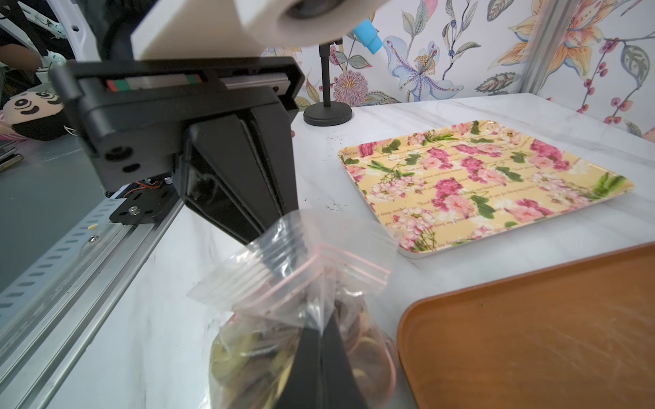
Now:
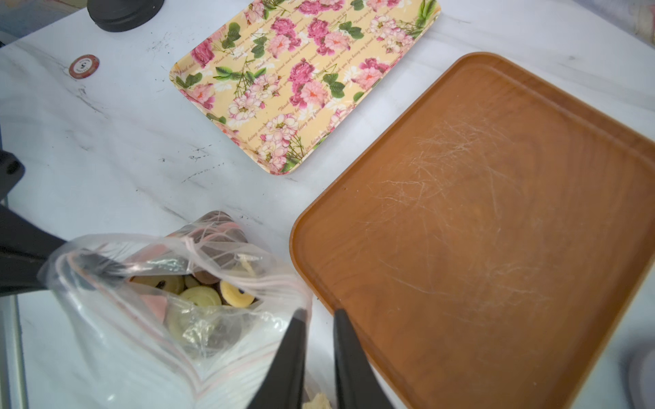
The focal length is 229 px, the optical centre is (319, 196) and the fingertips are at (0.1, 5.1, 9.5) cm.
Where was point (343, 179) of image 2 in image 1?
[480, 292]
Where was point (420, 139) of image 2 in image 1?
[609, 303]
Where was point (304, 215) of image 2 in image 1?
[423, 303]
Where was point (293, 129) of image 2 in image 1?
[428, 223]
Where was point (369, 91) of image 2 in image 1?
[525, 225]
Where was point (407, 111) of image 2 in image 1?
[583, 262]
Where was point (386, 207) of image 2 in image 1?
[546, 359]
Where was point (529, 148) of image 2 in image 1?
out of view
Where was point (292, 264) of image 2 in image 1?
[395, 350]
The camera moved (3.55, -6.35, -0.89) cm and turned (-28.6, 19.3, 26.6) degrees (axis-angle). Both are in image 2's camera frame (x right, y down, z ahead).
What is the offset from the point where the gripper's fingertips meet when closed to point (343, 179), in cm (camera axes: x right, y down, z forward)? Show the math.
In image 1: (480, 292)
Lens distortion: small, but non-square pixels can throw off triangulation
Estimated depth ≈ 22.3 cm
Right of the camera ≈ 2.3 cm
Down from the camera ≈ -1.5 cm
From the fingertips = (right, down, depth) − fingertips = (2.3, -1.5, 22.3) − (0.1, 5.1, 9.5) = (2.2, -6.6, 12.8) cm
Would the fingertips close on that exact spot? no
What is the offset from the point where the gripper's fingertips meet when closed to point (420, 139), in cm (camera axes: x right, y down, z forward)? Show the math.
In image 1: (609, 303)
Lens distortion: small, but non-square pixels can throw off triangulation
Estimated depth ≈ 23.7 cm
Right of the camera ≈ 10.4 cm
Down from the camera ≈ -5.4 cm
From the fingertips = (right, down, depth) − fingertips = (10.4, -5.4, 23.7) − (0.1, 5.1, 9.5) = (10.3, -10.5, 14.2) cm
Would the fingertips close on that exact spot? no
